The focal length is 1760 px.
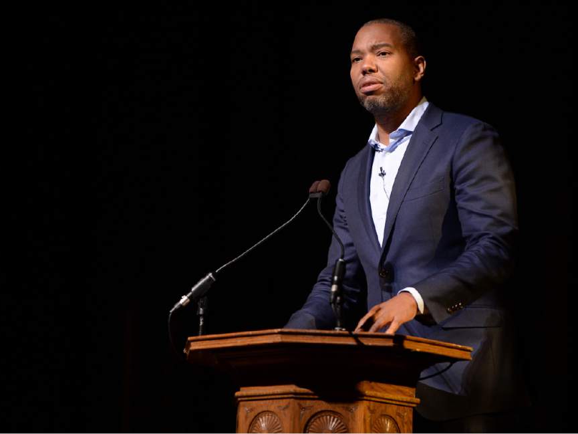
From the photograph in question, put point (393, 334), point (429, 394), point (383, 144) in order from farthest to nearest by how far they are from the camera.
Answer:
point (383, 144) > point (429, 394) > point (393, 334)

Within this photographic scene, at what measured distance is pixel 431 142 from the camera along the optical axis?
16.9 feet

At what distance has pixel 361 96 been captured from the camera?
5.52 meters

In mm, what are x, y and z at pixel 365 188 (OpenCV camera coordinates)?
(237, -89, 5425)

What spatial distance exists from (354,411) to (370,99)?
6.04ft

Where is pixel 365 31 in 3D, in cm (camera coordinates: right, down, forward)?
(24, -58, 554)

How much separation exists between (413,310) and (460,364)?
0.49 metres

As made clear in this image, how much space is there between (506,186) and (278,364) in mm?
1315

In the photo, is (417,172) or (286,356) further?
(417,172)

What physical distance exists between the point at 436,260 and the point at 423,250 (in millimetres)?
47

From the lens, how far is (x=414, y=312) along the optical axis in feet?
14.1

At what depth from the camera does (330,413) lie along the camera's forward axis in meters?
3.83

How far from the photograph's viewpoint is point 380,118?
555 centimetres

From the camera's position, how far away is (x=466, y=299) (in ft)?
14.9

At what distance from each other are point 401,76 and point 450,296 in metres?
1.22

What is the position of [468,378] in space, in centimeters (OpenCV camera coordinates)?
(48, 43, 470)

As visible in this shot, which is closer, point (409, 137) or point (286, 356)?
point (286, 356)

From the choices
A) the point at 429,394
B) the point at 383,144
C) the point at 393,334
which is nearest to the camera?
the point at 393,334

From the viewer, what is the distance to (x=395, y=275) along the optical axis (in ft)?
16.6

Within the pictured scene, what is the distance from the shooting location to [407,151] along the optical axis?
5210mm

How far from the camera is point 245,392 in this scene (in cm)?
407

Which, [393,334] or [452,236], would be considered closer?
[393,334]

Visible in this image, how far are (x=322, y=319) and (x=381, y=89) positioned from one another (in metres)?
0.79
